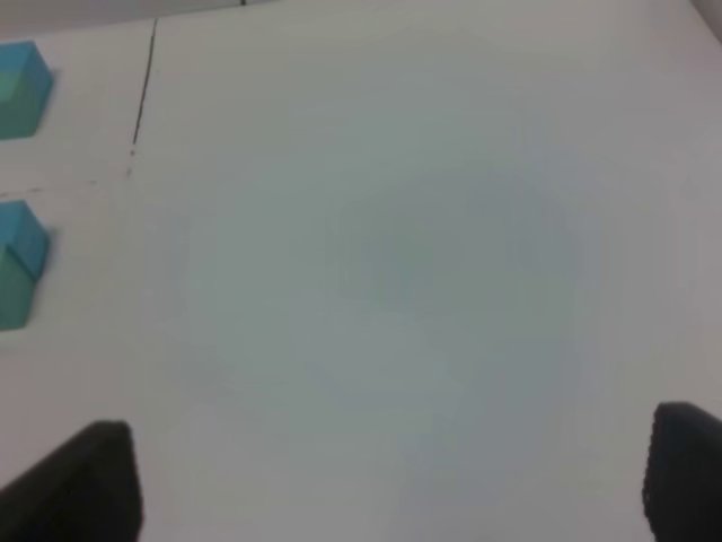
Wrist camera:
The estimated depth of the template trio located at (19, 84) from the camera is 56.5cm.
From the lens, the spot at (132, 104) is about 59.7cm away.
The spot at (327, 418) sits 39.3cm from the camera.
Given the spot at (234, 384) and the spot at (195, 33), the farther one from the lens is the spot at (195, 33).
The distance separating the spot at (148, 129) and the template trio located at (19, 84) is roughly 10.9cm.
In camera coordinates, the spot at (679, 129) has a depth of 51.1cm.
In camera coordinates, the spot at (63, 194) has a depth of 53.3cm.
